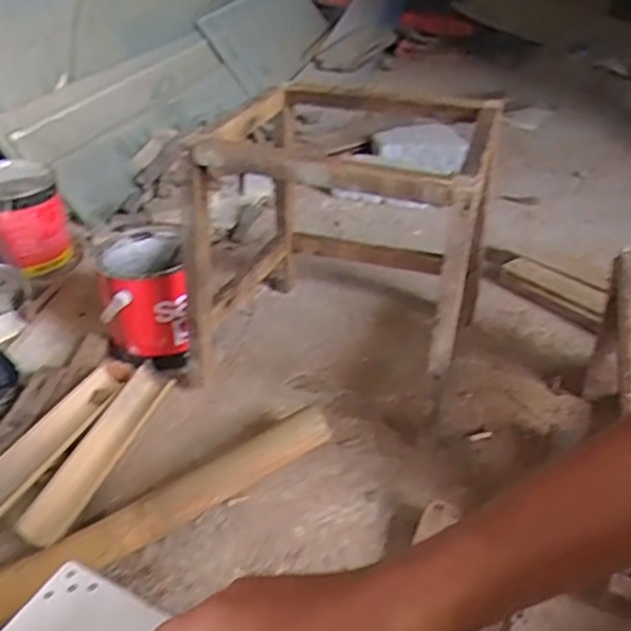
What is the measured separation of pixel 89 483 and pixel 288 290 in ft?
1.47

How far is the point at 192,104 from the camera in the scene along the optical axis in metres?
1.63

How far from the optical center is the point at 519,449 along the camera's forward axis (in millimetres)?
793

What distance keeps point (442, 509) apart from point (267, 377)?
0.33m

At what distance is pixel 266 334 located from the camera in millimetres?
960

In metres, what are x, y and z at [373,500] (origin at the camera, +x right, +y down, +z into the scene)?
(0.065, 0.208, 0.721)

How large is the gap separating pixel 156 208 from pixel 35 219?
0.28 meters

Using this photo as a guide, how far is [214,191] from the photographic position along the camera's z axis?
138.3cm

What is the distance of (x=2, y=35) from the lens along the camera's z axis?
120.3 cm

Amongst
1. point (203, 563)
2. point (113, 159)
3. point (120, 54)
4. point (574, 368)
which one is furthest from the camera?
point (120, 54)

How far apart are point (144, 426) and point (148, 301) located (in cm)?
16.1

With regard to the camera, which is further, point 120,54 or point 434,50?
point 434,50

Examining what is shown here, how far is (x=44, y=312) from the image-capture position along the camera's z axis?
101.0 cm

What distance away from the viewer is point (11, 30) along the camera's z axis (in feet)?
3.99

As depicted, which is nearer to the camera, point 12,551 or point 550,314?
point 12,551

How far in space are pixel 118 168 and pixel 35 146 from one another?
0.19 m

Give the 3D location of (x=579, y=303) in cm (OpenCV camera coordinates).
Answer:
(41.1, -1.9, 99.8)

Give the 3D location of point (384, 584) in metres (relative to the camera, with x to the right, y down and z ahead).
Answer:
(0.030, 0.115, 0.274)

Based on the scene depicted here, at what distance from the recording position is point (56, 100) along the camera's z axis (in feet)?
4.29

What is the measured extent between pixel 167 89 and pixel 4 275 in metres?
0.73

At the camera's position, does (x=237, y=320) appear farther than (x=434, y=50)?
No

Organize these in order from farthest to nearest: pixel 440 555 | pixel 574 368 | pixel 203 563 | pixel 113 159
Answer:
pixel 113 159 → pixel 574 368 → pixel 203 563 → pixel 440 555

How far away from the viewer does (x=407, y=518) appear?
697 mm
